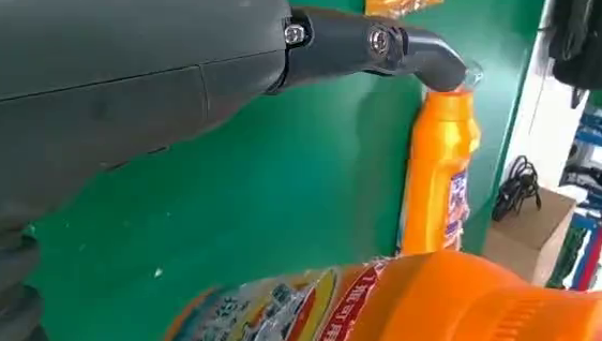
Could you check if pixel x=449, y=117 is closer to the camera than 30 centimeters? no
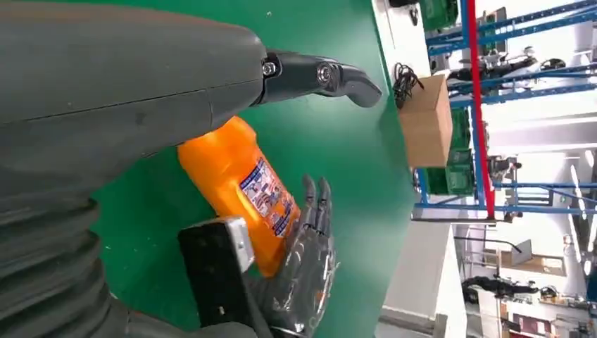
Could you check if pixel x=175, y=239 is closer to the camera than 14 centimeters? no
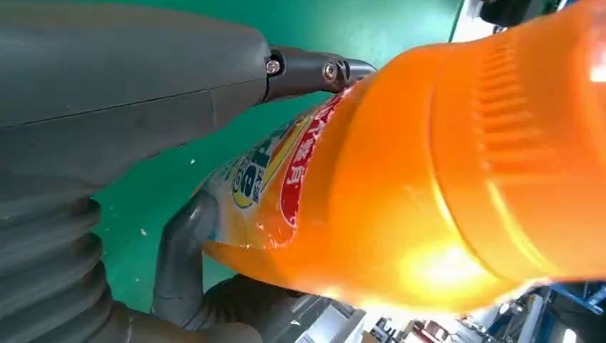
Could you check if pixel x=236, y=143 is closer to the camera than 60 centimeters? yes
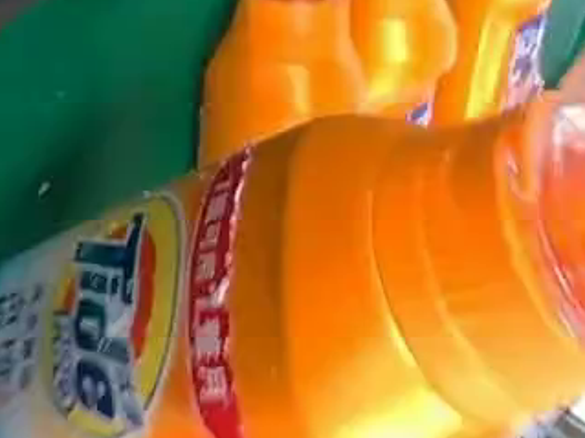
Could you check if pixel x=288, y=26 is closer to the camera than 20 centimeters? no
